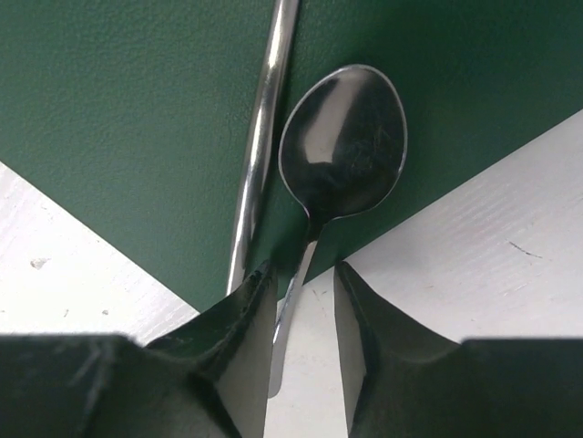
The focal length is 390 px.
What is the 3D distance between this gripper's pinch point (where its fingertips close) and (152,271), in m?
0.07

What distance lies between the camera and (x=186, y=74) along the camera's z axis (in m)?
0.12

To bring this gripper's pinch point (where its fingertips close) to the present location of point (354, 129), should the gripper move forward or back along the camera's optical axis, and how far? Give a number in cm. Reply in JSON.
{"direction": "back", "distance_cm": 3.6}

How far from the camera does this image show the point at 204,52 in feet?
0.38

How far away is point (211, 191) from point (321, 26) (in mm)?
65

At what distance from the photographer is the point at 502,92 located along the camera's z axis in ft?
0.36

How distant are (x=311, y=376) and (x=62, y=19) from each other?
0.17 metres

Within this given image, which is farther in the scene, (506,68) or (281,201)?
(281,201)

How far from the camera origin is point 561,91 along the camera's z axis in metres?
0.11

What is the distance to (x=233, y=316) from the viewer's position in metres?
0.09

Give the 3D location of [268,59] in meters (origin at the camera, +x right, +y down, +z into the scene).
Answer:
(-0.006, -0.045, 0.112)

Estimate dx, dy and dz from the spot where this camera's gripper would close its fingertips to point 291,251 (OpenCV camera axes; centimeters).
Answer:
(-0.5, -0.7, 0.1)

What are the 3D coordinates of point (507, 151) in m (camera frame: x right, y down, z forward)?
(0.067, -0.021, 0.117)

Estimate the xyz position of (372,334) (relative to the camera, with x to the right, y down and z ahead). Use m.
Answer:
(0.016, 0.023, 0.079)

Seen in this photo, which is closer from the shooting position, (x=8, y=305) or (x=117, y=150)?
(x=117, y=150)

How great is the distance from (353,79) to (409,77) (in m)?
0.02

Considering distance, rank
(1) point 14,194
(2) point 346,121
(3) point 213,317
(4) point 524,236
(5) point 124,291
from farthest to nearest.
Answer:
(5) point 124,291
(1) point 14,194
(4) point 524,236
(2) point 346,121
(3) point 213,317

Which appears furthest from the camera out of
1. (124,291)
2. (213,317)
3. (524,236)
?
(124,291)

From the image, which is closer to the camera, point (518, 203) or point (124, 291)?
point (518, 203)

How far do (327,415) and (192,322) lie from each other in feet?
0.49

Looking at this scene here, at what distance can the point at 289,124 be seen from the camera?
0.378 feet

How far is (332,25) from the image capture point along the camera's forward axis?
0.350 ft

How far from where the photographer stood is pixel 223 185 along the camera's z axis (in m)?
0.14

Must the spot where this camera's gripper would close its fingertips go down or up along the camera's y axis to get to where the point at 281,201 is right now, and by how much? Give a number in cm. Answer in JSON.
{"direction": "up", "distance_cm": 2.5}

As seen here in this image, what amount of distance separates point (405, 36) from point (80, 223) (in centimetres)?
13.7

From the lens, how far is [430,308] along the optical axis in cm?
15.7

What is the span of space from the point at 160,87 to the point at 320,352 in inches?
5.09
